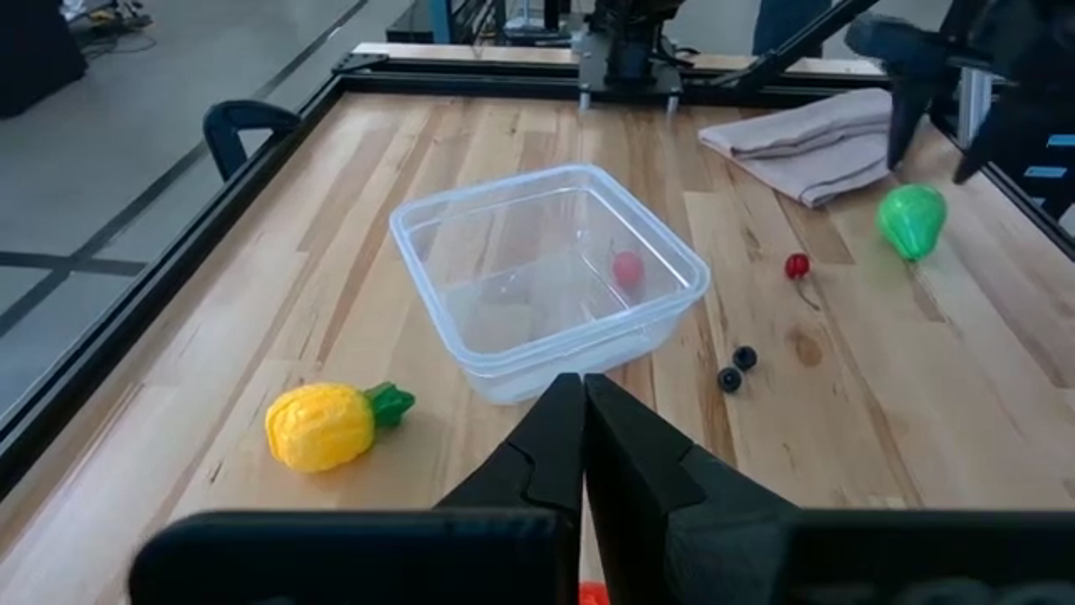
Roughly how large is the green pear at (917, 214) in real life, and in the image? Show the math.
Physical span ≈ 5.2 cm
Endpoints: (891, 241), (938, 194)
Span in the image = sqrt((938 - 891)^2 + (241 - 194)^2) = 66 px
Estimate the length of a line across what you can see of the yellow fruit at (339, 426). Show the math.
Physical span ≈ 4.4 cm
Endpoints: (339, 384), (339, 464)
Span in the image = 464 - 384 = 80 px
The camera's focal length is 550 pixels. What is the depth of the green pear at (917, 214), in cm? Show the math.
Distance = focal length * physical span / span in the image = 550 * 5.2 / 66 = 43.3 cm
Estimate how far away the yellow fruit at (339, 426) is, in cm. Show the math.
Distance = focal length * physical span / span in the image = 550 * 4.4 / 80 = 30.2 cm
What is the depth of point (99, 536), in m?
0.280
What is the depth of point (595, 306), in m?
0.408
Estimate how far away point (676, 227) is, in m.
0.484
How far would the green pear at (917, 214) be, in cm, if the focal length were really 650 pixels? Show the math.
Distance = focal length * physical span / span in the image = 650 * 5.2 / 66 = 51.2 cm
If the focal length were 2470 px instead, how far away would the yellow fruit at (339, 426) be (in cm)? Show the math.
Distance = focal length * physical span / span in the image = 2470 * 4.4 / 80 = 135.8 cm
